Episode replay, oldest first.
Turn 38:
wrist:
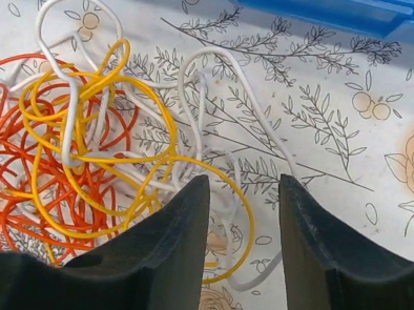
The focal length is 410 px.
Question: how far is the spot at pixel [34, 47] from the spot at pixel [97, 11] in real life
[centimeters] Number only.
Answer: 4.2

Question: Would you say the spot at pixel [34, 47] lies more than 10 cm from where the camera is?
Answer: Yes.

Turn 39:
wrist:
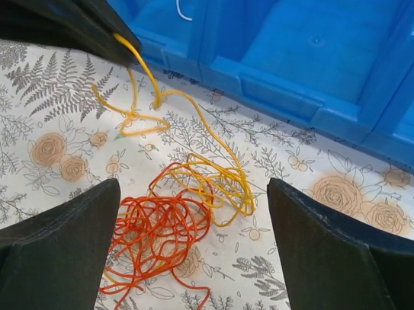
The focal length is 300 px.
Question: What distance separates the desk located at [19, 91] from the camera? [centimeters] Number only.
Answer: 35.1

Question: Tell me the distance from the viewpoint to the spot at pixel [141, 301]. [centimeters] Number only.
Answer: 24.7

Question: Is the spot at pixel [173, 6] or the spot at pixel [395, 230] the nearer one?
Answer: spot at pixel [395, 230]

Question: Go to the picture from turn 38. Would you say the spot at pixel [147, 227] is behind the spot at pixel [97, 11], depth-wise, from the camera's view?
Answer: No.

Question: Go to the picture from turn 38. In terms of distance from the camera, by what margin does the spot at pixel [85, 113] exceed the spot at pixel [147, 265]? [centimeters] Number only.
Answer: 14.2

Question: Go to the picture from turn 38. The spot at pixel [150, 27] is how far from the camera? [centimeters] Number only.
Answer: 21.9

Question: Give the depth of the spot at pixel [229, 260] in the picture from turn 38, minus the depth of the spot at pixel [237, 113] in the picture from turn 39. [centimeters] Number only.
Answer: -9.1

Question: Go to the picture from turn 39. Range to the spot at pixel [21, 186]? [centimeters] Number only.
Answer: 30.1

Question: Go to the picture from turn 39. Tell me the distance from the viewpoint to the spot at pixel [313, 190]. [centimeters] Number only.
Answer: 26.7

